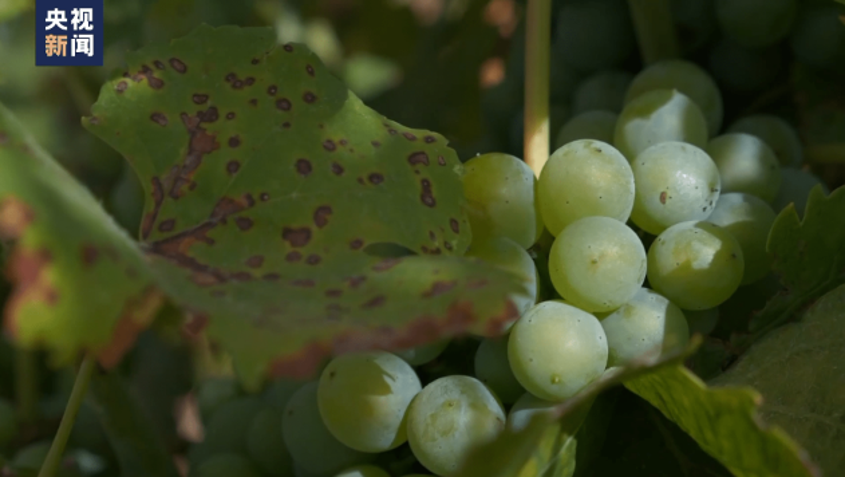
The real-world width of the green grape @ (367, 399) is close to 1.4cm.
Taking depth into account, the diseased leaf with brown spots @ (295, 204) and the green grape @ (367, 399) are 2.9cm apart.
